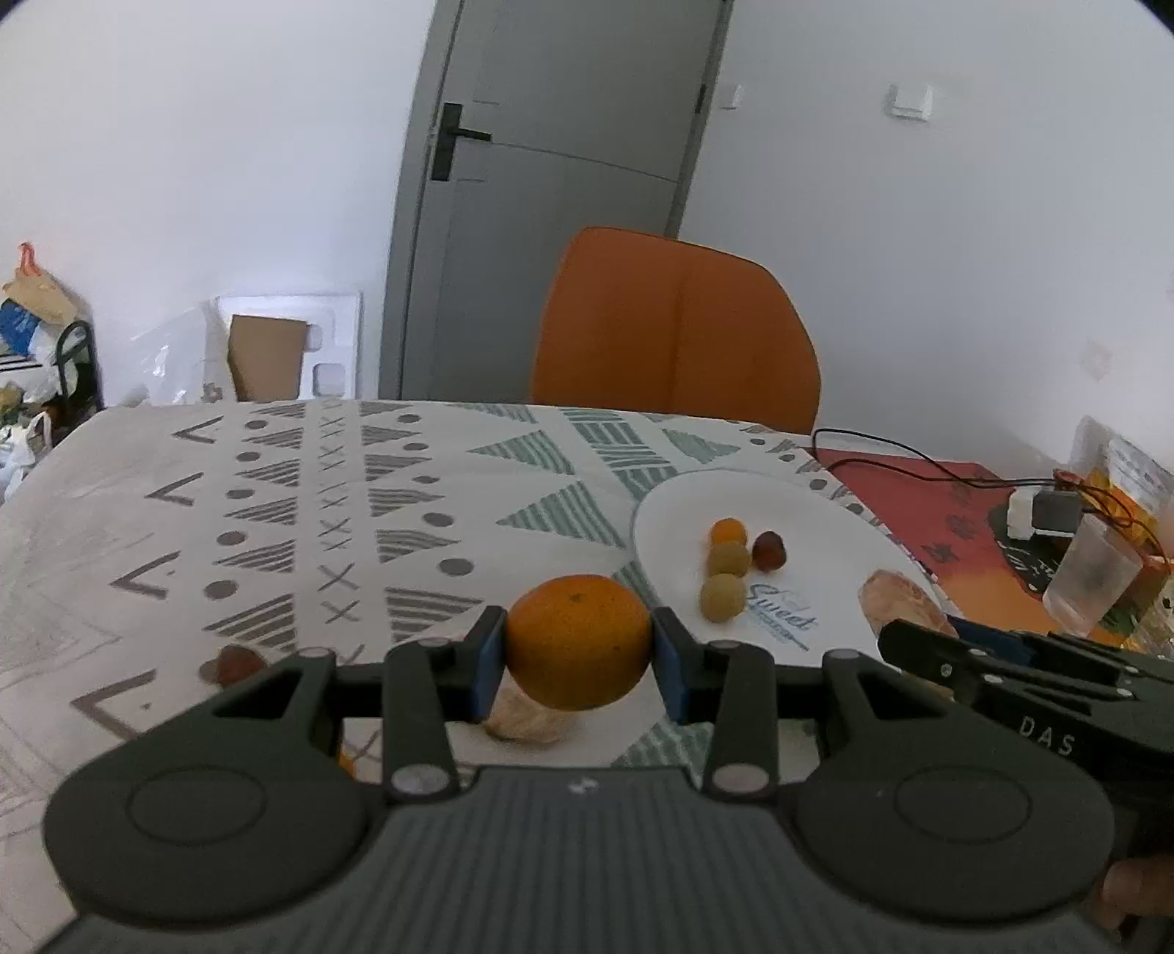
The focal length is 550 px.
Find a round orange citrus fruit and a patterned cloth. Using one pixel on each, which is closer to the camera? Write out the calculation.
Round orange citrus fruit: at (577, 634), depth ≈ 12.7 cm
Patterned cloth: at (356, 528), depth ≈ 29.5 cm
Depths: 12.7 < 29.5
Closer: round orange citrus fruit
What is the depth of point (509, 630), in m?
0.134
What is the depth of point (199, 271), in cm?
121.3
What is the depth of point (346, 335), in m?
1.470
